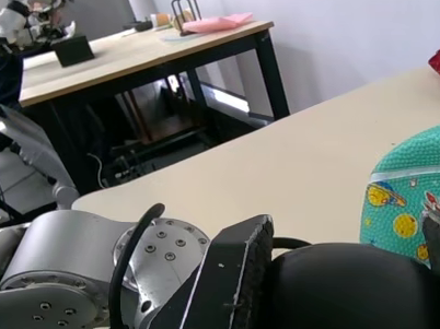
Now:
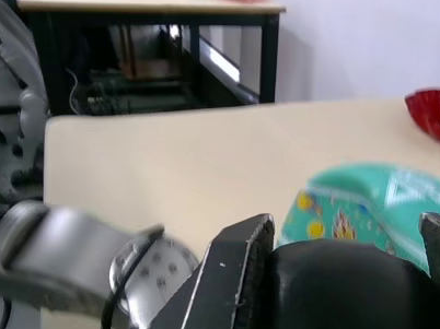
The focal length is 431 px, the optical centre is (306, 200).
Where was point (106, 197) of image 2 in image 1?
hidden
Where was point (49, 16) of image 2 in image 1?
[53, 106]
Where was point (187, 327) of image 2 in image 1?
on the gripper
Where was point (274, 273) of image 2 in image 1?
on the gripper
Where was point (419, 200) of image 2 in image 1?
out of view
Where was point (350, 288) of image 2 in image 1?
on the gripper
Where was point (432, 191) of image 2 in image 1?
out of view
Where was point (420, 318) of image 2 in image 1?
on the gripper
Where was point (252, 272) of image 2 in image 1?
on the gripper
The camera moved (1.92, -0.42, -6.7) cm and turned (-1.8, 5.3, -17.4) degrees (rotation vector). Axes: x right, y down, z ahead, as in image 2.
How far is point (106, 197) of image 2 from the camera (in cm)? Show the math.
In image 1: hidden, so can't triangulate
Estimated depth: about 51.6 cm
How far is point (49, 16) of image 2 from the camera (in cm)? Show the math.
In image 1: (53, 106)
Lens distortion: too large to triangulate
Estimated depth: about 117.5 cm
